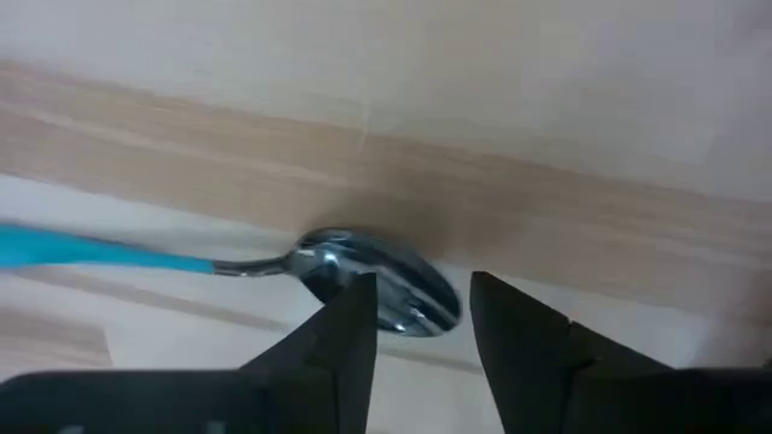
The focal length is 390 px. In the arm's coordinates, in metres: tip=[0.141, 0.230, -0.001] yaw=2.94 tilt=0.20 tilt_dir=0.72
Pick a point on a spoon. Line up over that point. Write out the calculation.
Spoon: pixel (404, 287)
Where the gripper would land: (425, 286)
Offset right in the picture ≈ -0.006 m
Offset up in the picture ≈ 0.000 m
Picture right, in the arm's axes = (cos(yaw), sin(yaw)) = (cos(2.94), sin(2.94)) = (-0.980, 0.200)
Picture up, in the arm's axes = (-sin(yaw), cos(yaw)) = (-0.200, -0.980)
Move = offset right × picture right + offset up × picture up = -0.006 × (-0.980, 0.200) + 0.000 × (-0.200, -0.980) = (0.006, -0.001) m
Goal = tip + move = (0.141, 0.230) + (0.006, -0.001) = (0.147, 0.229) m
Distance to move = √(0.006² + (-0.001)²) = 0.006 m
Lined up already (within 0.02 m)? 0.006 < 0.02, so yes
